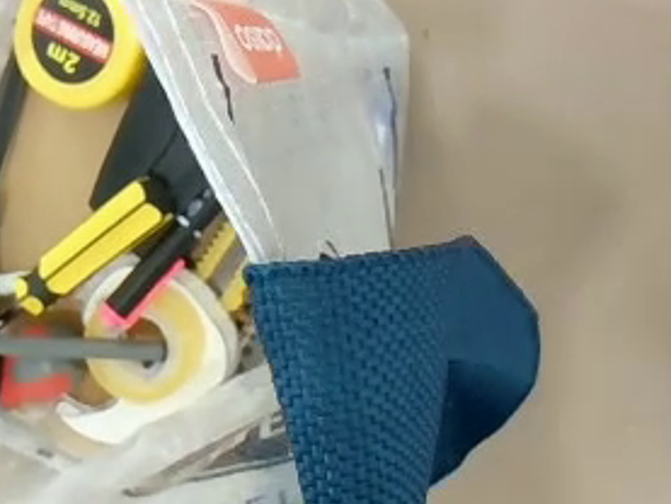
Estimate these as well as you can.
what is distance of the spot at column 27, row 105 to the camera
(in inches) 14.3 inches
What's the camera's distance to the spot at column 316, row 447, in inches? 3.8 inches
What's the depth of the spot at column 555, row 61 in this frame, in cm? 35.2 centimeters
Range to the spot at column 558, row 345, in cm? 36.6 centimeters
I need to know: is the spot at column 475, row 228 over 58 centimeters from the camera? No
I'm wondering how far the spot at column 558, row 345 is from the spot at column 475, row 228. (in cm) 6.1 centimeters
